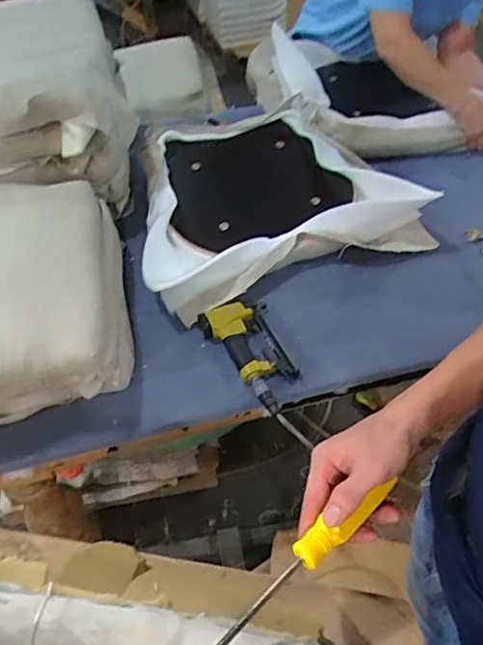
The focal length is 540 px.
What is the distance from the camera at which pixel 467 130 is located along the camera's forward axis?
4.587ft

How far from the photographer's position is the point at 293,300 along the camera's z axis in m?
1.125

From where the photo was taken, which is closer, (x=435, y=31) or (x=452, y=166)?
(x=452, y=166)

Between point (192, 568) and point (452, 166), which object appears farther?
point (452, 166)

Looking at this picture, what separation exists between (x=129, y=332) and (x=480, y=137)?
104.0cm

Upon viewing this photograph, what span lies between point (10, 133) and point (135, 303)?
446 mm

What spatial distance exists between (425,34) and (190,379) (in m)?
1.215

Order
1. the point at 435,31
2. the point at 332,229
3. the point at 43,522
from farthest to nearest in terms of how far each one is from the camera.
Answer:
the point at 435,31
the point at 43,522
the point at 332,229

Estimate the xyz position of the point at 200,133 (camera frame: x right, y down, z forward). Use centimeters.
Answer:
(-10.9, -50.5, 145.1)

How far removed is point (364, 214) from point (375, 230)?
0.135 feet

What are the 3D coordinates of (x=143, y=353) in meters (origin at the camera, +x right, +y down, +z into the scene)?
(-0.186, 0.058, 1.030)

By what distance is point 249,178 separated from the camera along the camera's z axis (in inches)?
52.27

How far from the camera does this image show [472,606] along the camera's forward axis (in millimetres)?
445

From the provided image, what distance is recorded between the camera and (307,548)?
43.8 cm

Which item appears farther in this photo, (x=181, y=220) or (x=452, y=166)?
(x=452, y=166)

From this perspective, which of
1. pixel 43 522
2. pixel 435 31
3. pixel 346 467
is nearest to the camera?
pixel 346 467

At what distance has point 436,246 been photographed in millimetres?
1218

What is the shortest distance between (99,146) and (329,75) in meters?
0.805

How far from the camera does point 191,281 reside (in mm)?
1041

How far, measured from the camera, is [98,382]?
941 mm

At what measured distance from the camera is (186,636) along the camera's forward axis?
0.440 metres

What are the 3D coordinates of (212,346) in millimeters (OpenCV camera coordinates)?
(-56, 46, 1041)

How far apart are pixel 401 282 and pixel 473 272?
16.7cm
